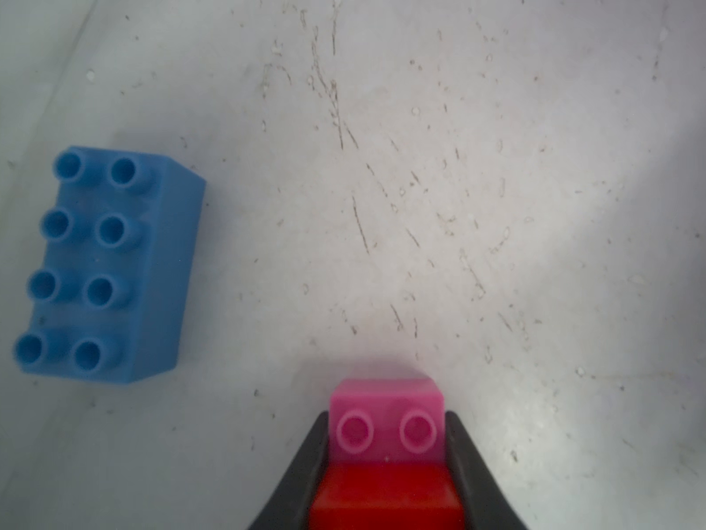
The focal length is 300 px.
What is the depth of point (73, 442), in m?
0.100
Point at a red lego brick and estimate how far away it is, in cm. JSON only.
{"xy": [368, 495], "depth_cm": 6.9}
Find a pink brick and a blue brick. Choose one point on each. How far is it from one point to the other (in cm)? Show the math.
Pink brick: pixel (386, 414), depth ≈ 8.3 cm
Blue brick: pixel (107, 289), depth ≈ 8.5 cm
Difference in the image plane ≈ 8.6 cm
Depth difference = 8.5 - 8.3 = 0.2 cm
Total distance = √(difference in the image plane² + depth difference²) = √(8.6² + 0.2²) = 8.6 cm
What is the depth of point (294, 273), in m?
0.104
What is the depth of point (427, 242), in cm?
10.4
